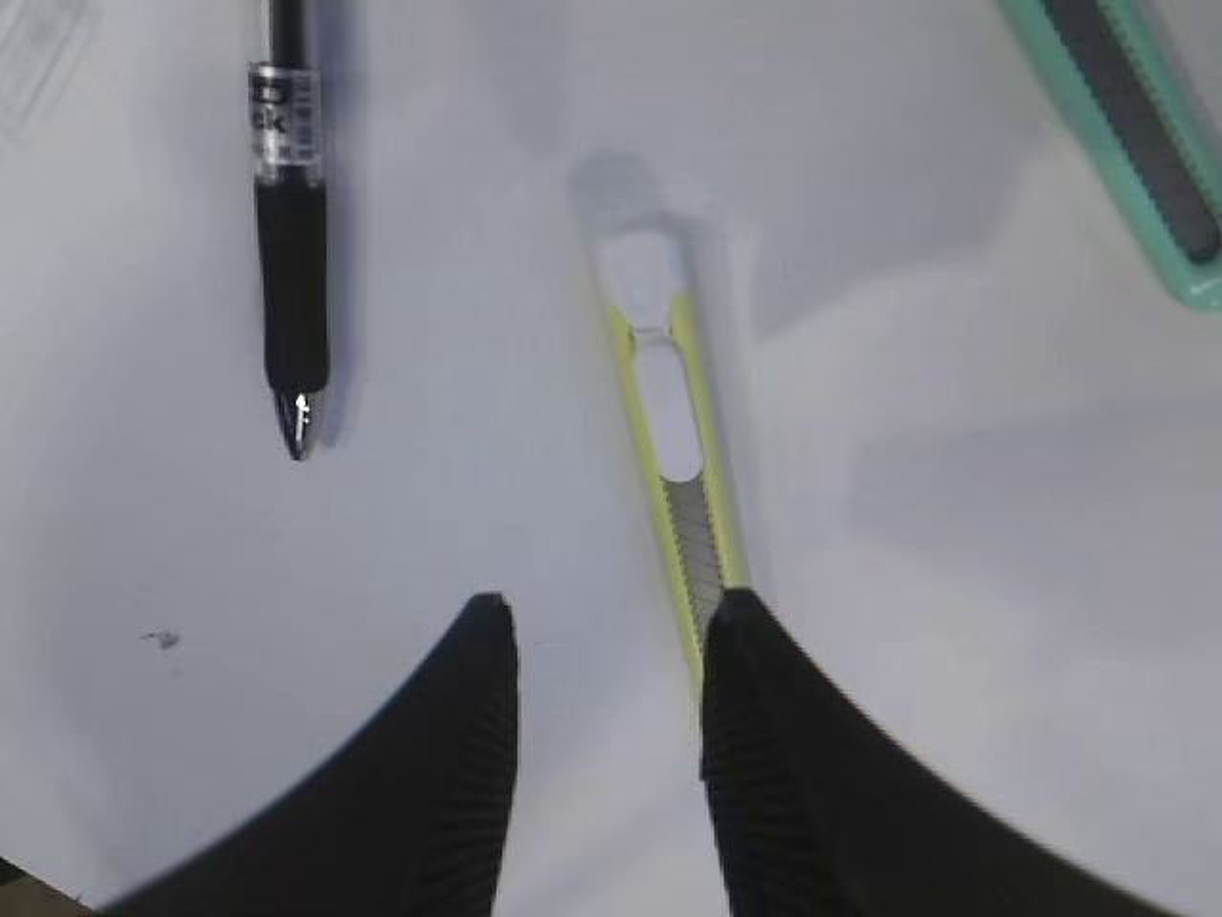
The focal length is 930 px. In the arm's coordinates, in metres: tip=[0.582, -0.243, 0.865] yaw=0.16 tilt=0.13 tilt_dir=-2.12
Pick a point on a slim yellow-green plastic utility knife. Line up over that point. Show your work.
Slim yellow-green plastic utility knife: pixel (673, 459)
Going straight down, the gripper lands at: (627, 408)
Error right in the picture ≈ 0.009 m
Error up in the picture ≈ -0.009 m
Picture right, in the arm's axes = (cos(yaw), sin(yaw)) = (cos(0.16), sin(0.16)) = (0.987, 0.159)
Picture up, in the arm's axes = (-sin(yaw), cos(yaw)) = (-0.159, 0.987)
Move = error right × picture right + error up × picture up = 0.009 × (0.987, 0.159) + (-0.009) × (-0.159, 0.987) = (0.010, -0.007) m
Target = tip + move = (0.582, -0.243) + (0.010, -0.007) = (0.592, -0.250) m
Distance to move = √(0.010² + (-0.007)²) = 0.012 m
Lined up to begin with (within 0.02 m)? 0.012 < 0.02, so yes
